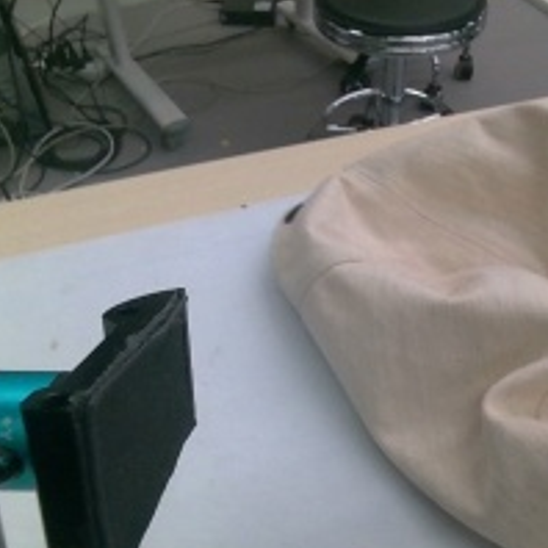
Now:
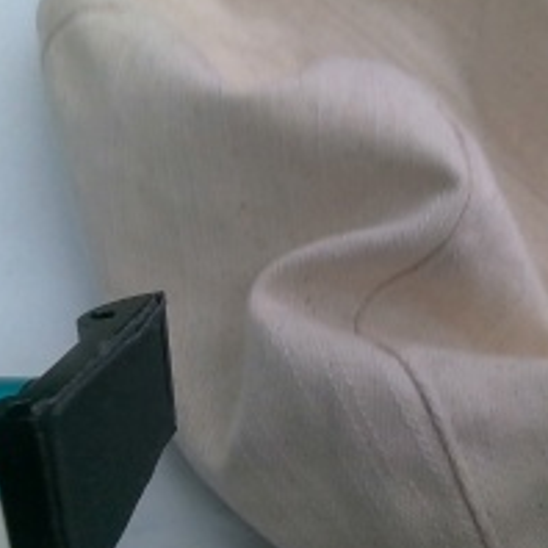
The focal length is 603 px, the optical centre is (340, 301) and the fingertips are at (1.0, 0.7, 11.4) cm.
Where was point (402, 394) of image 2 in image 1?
out of view
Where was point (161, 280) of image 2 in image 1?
[411, 413]
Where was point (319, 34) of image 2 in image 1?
[438, 244]
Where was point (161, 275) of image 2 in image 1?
[411, 409]
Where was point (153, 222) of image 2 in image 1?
[405, 378]
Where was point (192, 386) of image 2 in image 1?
[447, 470]
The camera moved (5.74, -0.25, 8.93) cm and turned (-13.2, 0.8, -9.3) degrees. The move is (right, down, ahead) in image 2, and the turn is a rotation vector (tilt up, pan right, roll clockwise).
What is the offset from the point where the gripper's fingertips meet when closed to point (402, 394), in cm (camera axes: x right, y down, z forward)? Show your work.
Match in image 1: out of view, so can't triangulate
Depth by eye ≈ 9.7 cm
Right of the camera = (x − centre x) × depth ÷ focal length = (402 − 340) × 9.7 ÷ 603 = 1.0 cm
Down from the camera = (y − centre y) × depth ÷ focal length = (394 − 301) × 9.7 ÷ 603 = 1.5 cm
Offset = (right, down, depth) − fingertips = (1.0, 1.5, 9.7) − (1.0, 0.7, 11.4) = (0.0, 0.8, -1.7) cm
Would the fingertips close on that exact spot? yes
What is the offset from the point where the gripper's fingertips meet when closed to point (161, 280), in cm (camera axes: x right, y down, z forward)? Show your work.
Match in image 1: (411, 413)
Lens distortion: small
Corrected for the turn = (411, 413) rotated by (13.2, -0.8, 9.3) degrees = (394, 282)
Disparity in x = 394 − 161 = 233 px
Pixels from centre = 394 − 340 = 54 px
Depth = (focal length × move right − pixels from centre × move ahead) ÷ disparity = (603 × 5.74 − 54 × 8.93) ÷ 233 = (3461.22 − 482.22) ÷ 233 = 2979 ÷ 233 = 12.8 cm
Right of the camera = (x − centre x) × depth ÷ focal length = (161 − 340) × 12.8 ÷ 603 = -3.8 cm
Down from the camera = (y − centre y) × depth ÷ focal length = (280 − 301) × 12.8 ÷ 603 = -0.4 cm
Offset = (right, down, depth) − fingertips = (-3.8, -0.4, 12.8) − (1.0, 0.7, 11.4) = (-4.8, -1.1, 1.4) cm
Would the fingertips close on that exact spot? no
